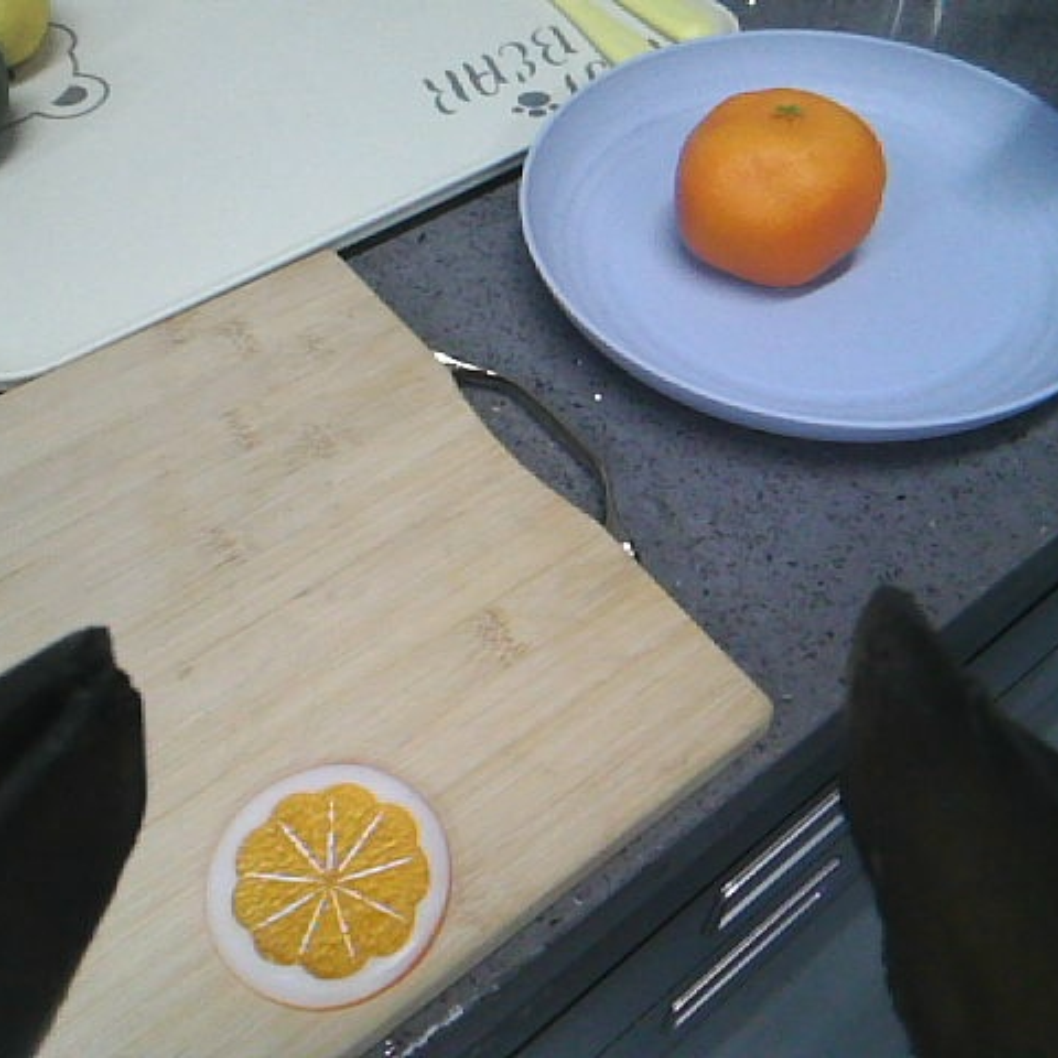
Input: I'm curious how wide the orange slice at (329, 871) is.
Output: ~5.8 cm
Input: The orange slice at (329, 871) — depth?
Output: ~26.4 cm
